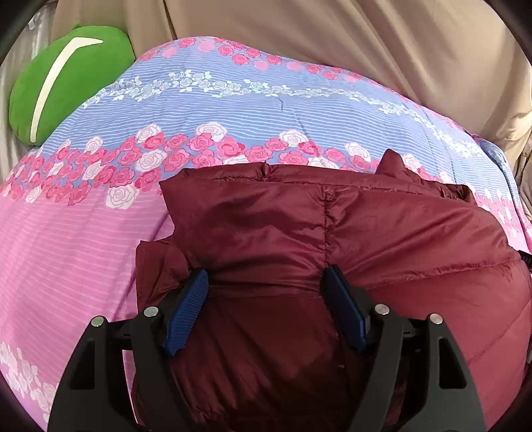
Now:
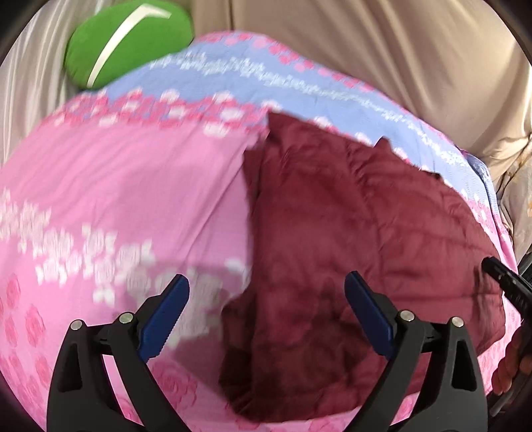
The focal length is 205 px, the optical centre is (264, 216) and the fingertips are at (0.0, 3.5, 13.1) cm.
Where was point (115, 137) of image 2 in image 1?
[34, 220]
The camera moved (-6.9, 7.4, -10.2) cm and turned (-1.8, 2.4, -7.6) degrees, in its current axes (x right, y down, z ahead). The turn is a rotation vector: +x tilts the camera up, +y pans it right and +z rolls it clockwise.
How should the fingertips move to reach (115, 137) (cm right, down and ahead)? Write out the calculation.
Match in image 1: (34, 220)
Lens distortion: too large to triangulate
Depth by eye ≈ 21.0 cm
Right of the camera ≈ -20.5 cm
Down from the camera ≈ -10.9 cm
Offset = (right, down, depth) − fingertips = (-20.5, -10.9, 21.0) − (0.0, 3.5, 13.1) = (-20.5, -14.4, 7.9) cm
Between the fingers? no
